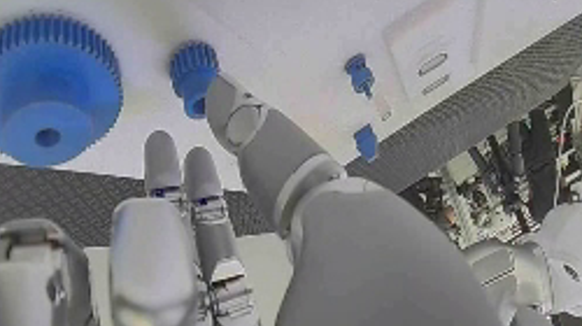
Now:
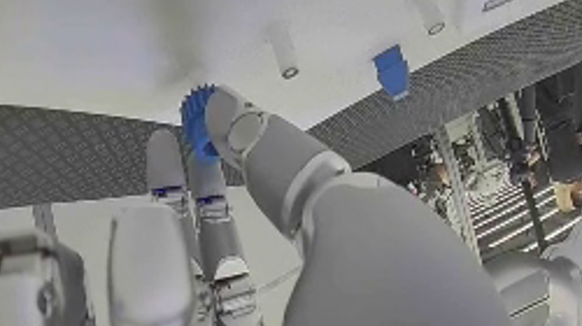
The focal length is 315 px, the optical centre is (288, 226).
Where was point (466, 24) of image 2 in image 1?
[416, 103]
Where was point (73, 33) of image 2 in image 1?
[176, 143]
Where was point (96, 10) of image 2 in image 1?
[191, 132]
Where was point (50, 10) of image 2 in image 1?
[168, 133]
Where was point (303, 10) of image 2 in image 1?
[301, 119]
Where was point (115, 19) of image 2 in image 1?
[199, 136]
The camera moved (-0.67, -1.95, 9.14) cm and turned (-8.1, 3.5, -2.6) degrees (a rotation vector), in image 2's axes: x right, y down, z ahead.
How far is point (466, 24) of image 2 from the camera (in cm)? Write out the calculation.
Same point in image 1: (416, 103)
Lens distortion: too large to triangulate
Depth ≈ 16.1 cm
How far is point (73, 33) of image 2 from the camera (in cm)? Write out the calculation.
Same point in image 1: (176, 143)
Lens distortion: too large to triangulate
Depth ≈ 8.2 cm
